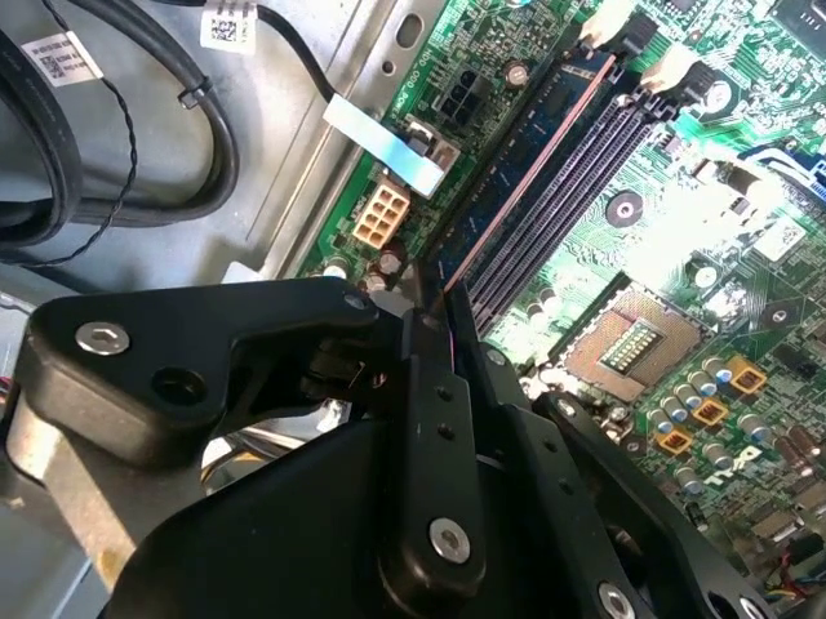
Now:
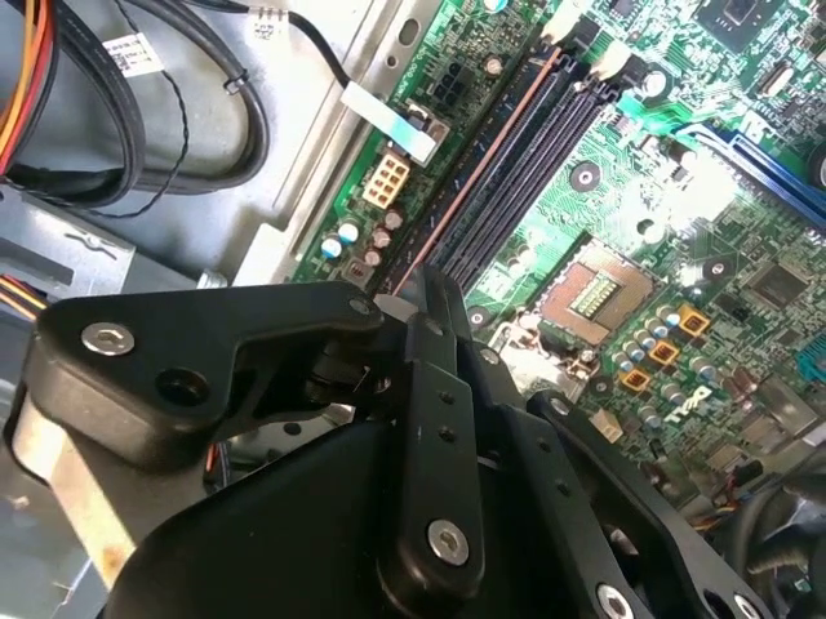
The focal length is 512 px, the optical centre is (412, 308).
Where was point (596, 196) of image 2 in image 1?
[637, 232]
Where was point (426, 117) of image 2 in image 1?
[431, 138]
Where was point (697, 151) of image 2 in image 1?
[765, 179]
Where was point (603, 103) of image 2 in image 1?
[653, 122]
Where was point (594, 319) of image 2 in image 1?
[628, 373]
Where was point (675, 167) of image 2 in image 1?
[736, 197]
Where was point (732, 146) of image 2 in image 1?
[813, 174]
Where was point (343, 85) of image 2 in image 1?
[327, 98]
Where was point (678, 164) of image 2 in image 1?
[740, 194]
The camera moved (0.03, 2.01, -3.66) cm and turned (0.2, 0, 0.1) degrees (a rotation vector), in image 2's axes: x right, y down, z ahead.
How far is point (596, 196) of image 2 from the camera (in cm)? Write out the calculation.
Same point in image 1: (637, 232)
Lens distortion: small
Corrected for the turn = (637, 232) rotated by (-0.2, 0, -0.1) degrees = (637, 233)
Shift in x = 637 − 596 = 41 px
Pixels from centre = 637 − 412 = 225 px
Depth = (focal length × move right − pixels from centre × move ahead) ÷ shift = (512 × 0.03 − 225 × (-3.66)) ÷ 41 = (15.36 − (-823.5)) ÷ 41 = 838.86 ÷ 41 = 20.5 cm
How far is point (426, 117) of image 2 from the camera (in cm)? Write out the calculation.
Same point in image 1: (431, 138)
Lens distortion: small
Corrected for the turn = (431, 138) rotated by (-0.2, 0, -0.1) degrees = (431, 140)
Shift in y = 140 − 117 = 23 px
Pixels from centre = 140 − 308 = -168 px
Depth = (focal length × move down − pixels from centre × move ahead) ÷ shift = (512 × 2.01 − (-168) × (-3.66)) ÷ 23 = (1029.12 − 614.88) ÷ 23 = 414.24 ÷ 23 = 18.0 cm
